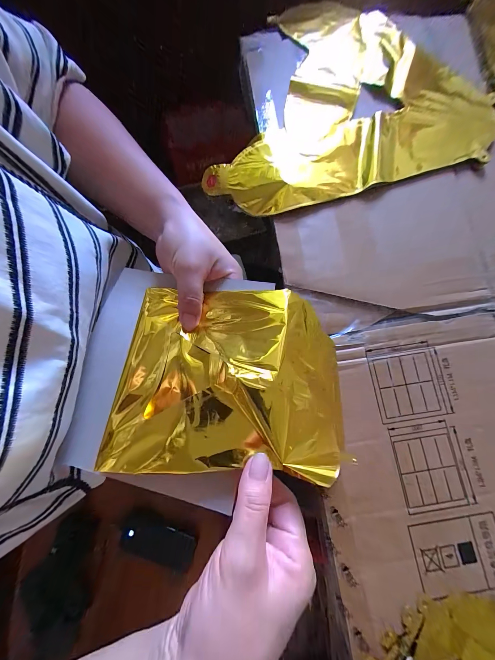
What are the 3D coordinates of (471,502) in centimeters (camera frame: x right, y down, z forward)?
(23.1, 17.8, 24.3)

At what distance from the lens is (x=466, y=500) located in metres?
0.243

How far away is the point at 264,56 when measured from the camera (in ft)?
1.217

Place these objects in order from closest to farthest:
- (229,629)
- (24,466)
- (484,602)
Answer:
(229,629), (24,466), (484,602)

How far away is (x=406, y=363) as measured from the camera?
27.1cm

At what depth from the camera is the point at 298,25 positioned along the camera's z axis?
0.372m

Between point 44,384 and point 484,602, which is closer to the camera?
point 44,384

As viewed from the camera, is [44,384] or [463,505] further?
[463,505]

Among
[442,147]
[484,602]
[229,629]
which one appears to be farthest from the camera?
[442,147]

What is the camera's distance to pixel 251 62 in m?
0.395

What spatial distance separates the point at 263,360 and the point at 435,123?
0.444m

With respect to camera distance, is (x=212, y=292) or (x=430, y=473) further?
(x=430, y=473)

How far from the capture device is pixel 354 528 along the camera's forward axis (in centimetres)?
23.8

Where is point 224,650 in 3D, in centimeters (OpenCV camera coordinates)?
(-1.1, 15.0, 11.0)

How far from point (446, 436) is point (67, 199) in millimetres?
431

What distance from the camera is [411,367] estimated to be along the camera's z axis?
270mm

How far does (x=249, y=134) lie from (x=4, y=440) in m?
0.453

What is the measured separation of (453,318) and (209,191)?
1.131ft

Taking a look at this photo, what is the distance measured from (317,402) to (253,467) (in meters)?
0.078

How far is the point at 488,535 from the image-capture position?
237 mm

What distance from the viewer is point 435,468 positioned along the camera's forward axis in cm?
24.9

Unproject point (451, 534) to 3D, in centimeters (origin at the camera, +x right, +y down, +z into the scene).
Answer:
(20.7, 20.7, 23.8)

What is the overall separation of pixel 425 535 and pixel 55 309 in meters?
0.387
